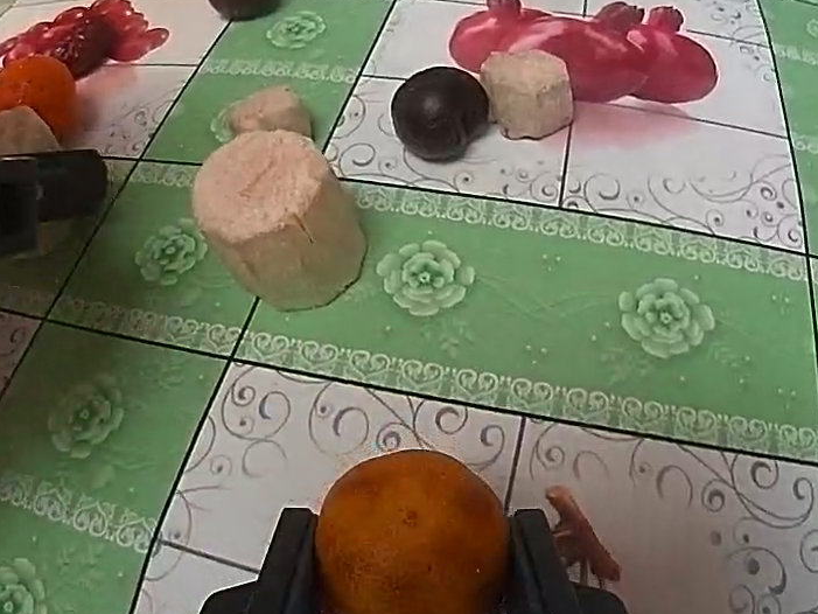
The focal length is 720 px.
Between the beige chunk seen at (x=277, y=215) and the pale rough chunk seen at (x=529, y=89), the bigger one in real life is the beige chunk.
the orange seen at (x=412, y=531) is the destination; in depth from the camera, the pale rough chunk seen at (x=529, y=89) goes closer
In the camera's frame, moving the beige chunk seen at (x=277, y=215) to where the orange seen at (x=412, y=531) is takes 28 mm to the right, 54 mm down and 48 mm back.
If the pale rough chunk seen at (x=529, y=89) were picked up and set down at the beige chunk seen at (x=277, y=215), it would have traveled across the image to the left.
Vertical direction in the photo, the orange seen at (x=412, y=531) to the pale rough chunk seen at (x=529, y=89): up.
